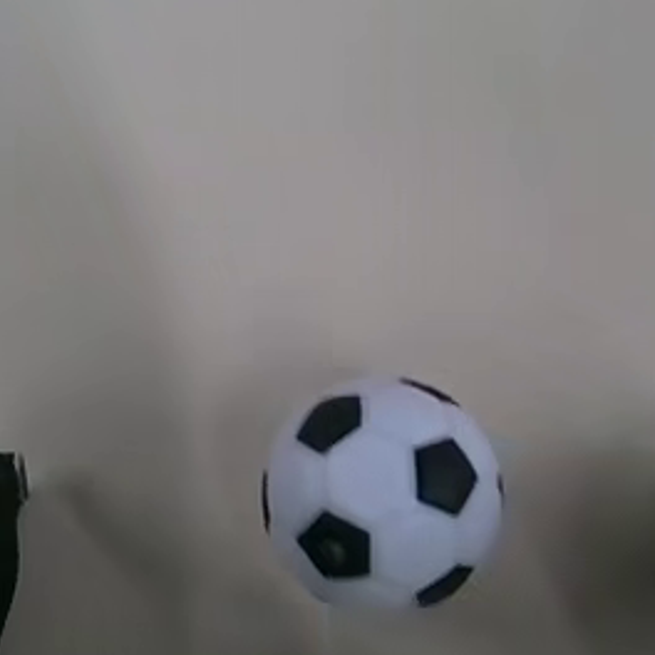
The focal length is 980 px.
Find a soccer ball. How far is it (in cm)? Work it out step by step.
Pixel: (385, 485)
Opposite edges: (264, 493), (502, 493)
Span in pixels = 502 - 264 = 238 px
Actual span ≈ 2.0 cm
Depth = focal length * actual span / span in pixels = 980 * 2.0 / 238 = 8.2 cm
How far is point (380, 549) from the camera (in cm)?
7.7
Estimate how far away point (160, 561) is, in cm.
10.0
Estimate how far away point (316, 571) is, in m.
0.08
